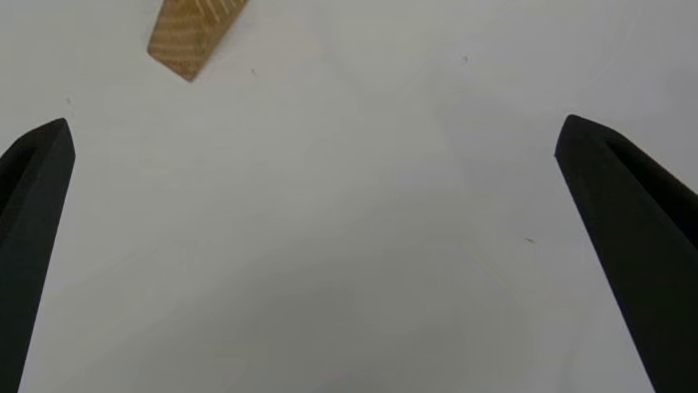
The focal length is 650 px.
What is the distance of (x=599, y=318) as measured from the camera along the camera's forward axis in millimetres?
296

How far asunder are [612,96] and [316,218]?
142mm

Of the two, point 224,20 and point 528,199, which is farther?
point 528,199

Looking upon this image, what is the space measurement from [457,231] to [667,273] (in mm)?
194

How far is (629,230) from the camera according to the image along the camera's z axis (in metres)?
0.104

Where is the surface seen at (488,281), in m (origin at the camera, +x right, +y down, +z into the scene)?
(0.059, 0.037, 0.290)

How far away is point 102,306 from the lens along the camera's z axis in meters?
0.271

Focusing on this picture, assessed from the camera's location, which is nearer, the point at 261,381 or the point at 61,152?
the point at 61,152

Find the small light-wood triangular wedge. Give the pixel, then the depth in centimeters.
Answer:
[196, 22], 25.2 centimeters

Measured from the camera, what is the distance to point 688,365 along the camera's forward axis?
0.299 feet

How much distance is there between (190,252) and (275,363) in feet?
0.198

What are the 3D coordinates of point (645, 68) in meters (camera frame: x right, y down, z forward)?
(0.130, -0.057, 0.297)

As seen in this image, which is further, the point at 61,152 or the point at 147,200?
the point at 147,200

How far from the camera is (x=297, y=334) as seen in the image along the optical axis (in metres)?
0.281

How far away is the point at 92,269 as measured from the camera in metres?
0.270

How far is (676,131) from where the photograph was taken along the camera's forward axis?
11.77 inches

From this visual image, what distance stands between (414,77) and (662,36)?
0.369ft

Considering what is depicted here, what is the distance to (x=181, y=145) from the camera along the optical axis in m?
0.274
